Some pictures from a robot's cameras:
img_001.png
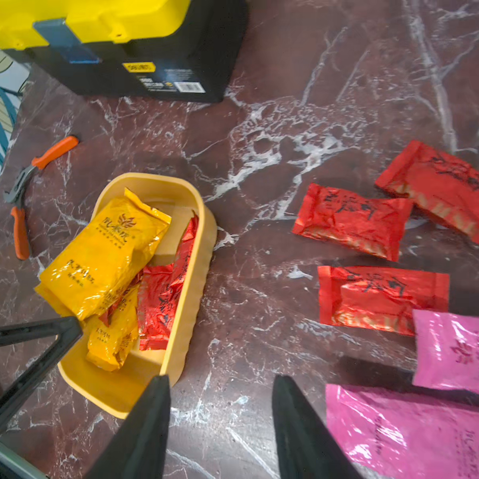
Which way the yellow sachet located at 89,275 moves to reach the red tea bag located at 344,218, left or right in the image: right.
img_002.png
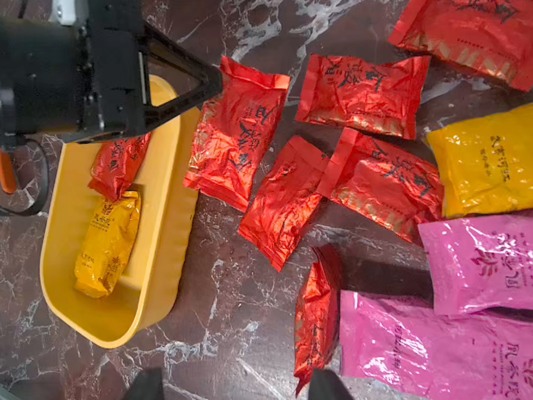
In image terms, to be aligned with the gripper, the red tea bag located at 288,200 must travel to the left.
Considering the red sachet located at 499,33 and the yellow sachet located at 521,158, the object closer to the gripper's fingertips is the yellow sachet.
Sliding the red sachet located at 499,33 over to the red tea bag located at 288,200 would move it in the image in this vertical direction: down.
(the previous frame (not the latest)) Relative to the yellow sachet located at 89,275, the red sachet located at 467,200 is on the right in the image.
